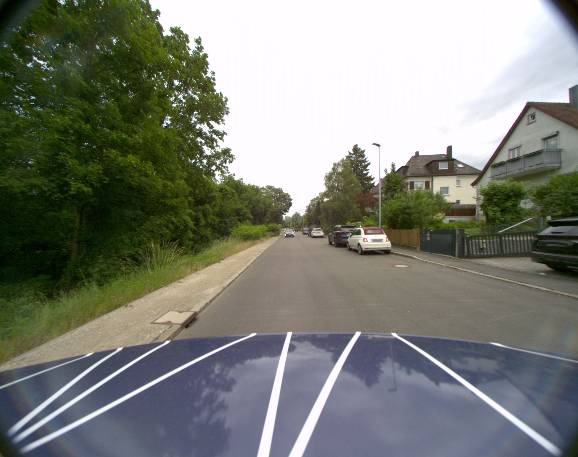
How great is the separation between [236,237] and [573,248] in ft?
56.0

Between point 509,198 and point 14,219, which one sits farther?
point 509,198

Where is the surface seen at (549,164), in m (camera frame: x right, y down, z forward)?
(17.35, -4.42, 13.57)

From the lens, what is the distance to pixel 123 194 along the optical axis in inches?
329

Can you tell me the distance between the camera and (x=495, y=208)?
35.9ft

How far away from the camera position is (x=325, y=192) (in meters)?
44.1

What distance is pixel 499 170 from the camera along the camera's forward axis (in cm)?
1631

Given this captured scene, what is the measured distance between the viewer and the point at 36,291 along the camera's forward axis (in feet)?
22.3

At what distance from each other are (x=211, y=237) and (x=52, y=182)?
58.7 ft

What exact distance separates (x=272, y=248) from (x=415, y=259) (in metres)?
10.2

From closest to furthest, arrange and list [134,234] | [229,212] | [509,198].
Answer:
1. [509,198]
2. [134,234]
3. [229,212]

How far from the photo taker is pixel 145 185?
7.32m

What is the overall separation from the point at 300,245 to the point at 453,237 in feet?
42.0

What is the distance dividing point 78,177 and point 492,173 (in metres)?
27.1

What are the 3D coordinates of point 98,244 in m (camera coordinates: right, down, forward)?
(-7.42, 0.54, 7.87)

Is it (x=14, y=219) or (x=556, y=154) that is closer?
(x=14, y=219)

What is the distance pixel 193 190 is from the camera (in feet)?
66.4

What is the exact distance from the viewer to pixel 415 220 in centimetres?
1179

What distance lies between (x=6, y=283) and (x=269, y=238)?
2494cm

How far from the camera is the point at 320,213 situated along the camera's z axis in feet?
171

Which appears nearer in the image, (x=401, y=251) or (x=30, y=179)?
(x=30, y=179)

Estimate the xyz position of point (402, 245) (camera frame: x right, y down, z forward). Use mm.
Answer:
(7027, 943, 12681)

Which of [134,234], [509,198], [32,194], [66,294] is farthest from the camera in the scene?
[134,234]
